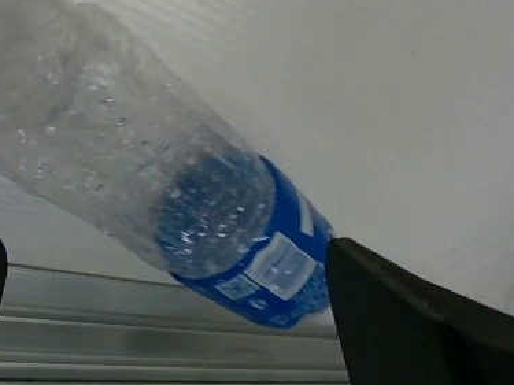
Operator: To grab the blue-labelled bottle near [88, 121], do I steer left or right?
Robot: left
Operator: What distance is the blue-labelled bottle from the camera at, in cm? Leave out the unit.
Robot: 21.6
